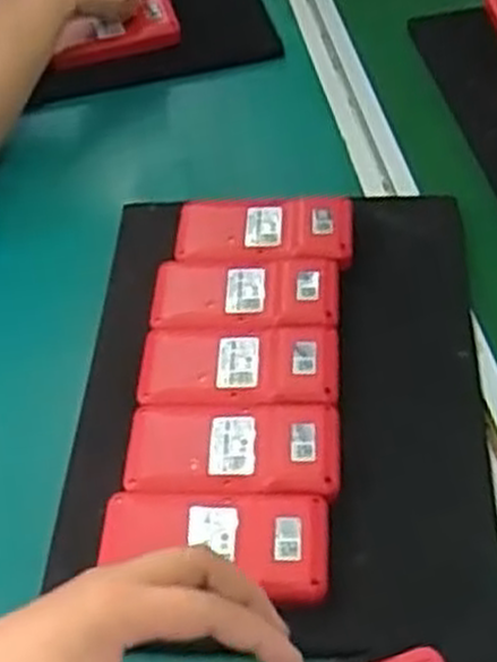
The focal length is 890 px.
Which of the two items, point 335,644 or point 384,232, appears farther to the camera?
point 384,232

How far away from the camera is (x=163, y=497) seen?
50.0cm

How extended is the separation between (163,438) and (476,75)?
41.4 centimetres

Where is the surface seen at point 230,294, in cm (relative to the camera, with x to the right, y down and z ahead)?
(-1.2, -2.3, 59.2)

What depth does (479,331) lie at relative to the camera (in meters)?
0.58

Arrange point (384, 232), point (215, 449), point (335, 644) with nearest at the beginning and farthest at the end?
point (335, 644) < point (215, 449) < point (384, 232)

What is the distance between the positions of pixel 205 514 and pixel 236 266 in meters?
0.20

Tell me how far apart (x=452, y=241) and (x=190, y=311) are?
0.19 meters

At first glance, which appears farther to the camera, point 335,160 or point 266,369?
point 335,160

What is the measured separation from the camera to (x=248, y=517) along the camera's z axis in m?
0.48

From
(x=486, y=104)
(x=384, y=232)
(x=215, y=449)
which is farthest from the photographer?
(x=486, y=104)

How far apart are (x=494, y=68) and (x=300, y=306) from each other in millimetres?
297

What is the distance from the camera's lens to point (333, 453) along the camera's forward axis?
503mm

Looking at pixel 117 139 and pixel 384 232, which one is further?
pixel 117 139

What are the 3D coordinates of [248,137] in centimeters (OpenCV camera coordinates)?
(0.0, -15.3, 72.2)

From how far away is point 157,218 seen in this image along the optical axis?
695 millimetres

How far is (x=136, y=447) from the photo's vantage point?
52.3 cm

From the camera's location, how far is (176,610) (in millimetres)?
340

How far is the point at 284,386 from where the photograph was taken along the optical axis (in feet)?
1.76

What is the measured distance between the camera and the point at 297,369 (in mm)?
541

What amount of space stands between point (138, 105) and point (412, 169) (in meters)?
0.27

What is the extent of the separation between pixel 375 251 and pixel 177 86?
285 mm

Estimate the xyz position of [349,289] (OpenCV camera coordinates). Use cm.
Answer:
(6.6, -2.7, 59.6)
